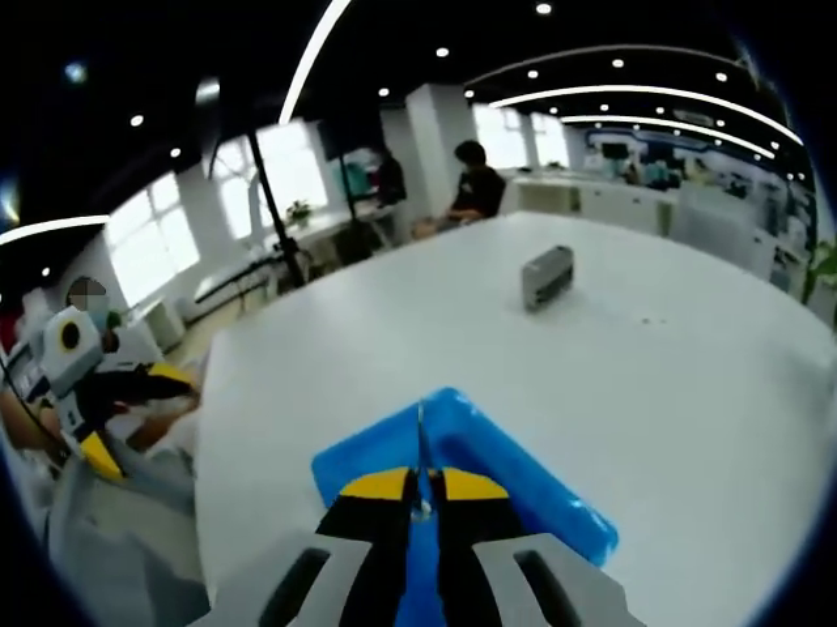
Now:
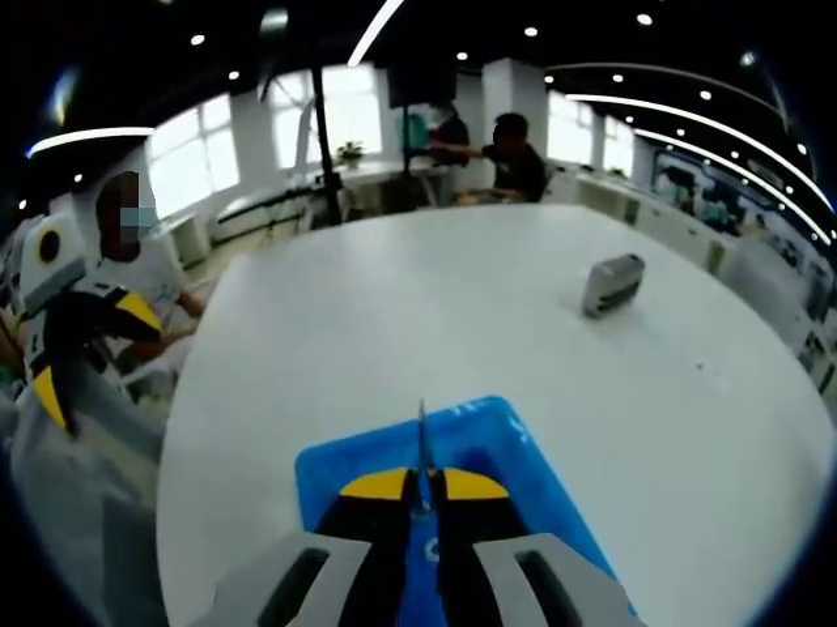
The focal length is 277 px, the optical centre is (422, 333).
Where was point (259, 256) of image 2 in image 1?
[238, 325]
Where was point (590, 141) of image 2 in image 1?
[522, 143]
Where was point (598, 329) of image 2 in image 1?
[541, 319]
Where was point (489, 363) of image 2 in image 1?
[450, 370]
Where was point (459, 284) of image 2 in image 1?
[416, 313]
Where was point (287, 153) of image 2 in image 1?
[240, 223]
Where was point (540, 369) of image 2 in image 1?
[494, 363]
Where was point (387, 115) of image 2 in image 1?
[326, 167]
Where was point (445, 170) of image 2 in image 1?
[390, 209]
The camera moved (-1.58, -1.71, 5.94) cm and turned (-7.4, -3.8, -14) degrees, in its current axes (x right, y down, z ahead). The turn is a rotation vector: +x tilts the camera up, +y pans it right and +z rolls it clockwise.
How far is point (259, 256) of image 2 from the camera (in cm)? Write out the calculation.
Same point in image 1: (238, 325)
Lens distortion: too large to triangulate
Depth by eye: about 51.8 cm
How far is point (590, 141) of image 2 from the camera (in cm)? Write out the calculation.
Same point in image 1: (522, 143)
Lens distortion: too large to triangulate
Depth by eye: about 354.6 cm
